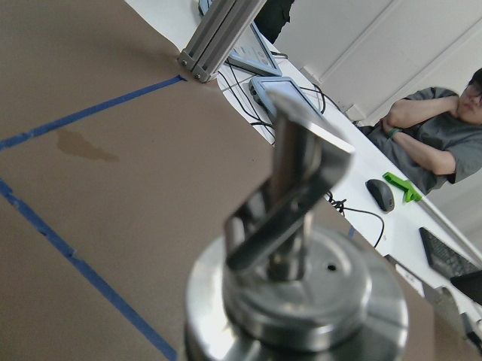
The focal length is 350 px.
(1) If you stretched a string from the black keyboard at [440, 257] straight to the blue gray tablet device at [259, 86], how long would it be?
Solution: That's roughly 70.5 cm.
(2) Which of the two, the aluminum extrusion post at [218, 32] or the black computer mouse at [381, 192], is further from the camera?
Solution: The more distant is the black computer mouse.
